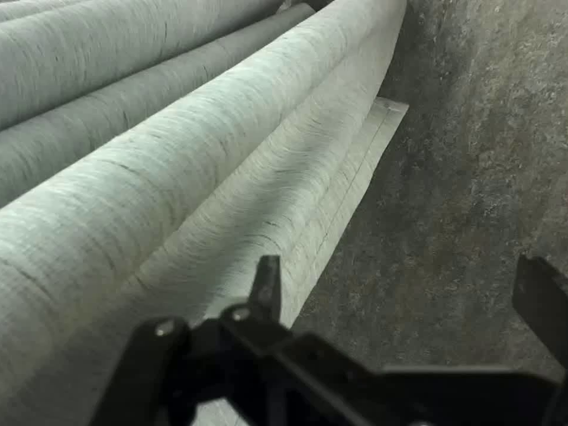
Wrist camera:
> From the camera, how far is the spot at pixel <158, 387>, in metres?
0.091 metres
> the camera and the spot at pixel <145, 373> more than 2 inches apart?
Yes
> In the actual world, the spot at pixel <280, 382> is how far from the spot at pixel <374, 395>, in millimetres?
23 millimetres
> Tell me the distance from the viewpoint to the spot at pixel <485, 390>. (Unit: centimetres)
8.8 centimetres
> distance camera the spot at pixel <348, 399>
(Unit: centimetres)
7.9 centimetres
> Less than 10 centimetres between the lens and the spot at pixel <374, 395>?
Yes
